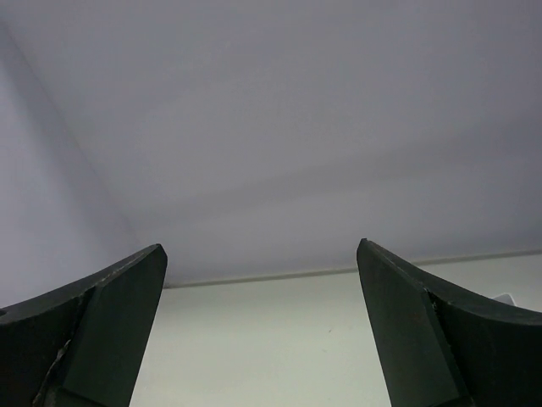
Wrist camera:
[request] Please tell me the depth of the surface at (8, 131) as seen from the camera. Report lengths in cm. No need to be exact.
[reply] ~81cm
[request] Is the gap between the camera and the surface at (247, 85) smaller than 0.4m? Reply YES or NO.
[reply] NO
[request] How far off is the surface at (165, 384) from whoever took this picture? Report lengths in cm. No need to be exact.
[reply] ~74cm
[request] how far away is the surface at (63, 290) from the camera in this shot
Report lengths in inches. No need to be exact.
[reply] ~4in
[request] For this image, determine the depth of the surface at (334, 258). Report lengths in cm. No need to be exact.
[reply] ~90cm
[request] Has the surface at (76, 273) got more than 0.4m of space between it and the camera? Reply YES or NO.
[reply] YES
